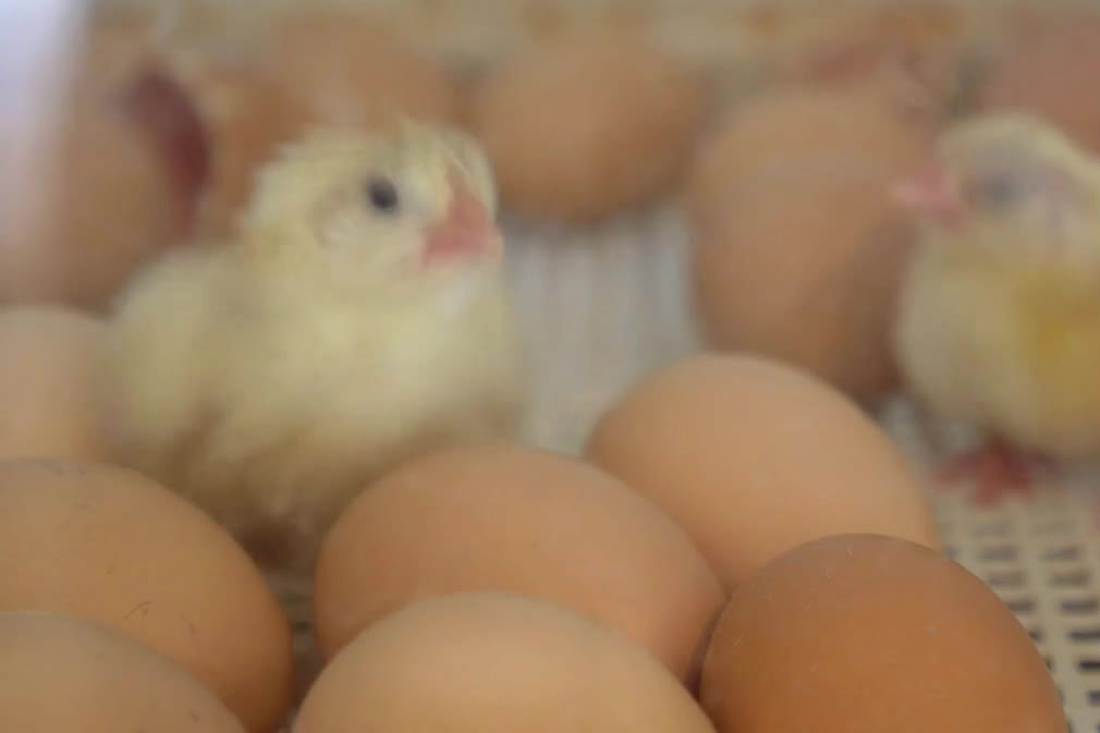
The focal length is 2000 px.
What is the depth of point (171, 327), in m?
0.333
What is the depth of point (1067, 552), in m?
0.344
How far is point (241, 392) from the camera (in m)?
0.326
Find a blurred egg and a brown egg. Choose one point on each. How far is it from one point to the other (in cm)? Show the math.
Blurred egg: at (516, 549), depth ≈ 27.3 cm
Brown egg: at (497, 676), depth ≈ 24.4 cm
Gap in the image plane ≈ 1.3 cm
Depth gap = 27.3 − 24.4 = 2.9 cm
Straight-line distance = √(gap in the image plane² + depth gap²) = √(1.3² + 2.9²) = 3.2 cm
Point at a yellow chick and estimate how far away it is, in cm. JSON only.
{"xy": [322, 336], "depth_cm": 33.0}
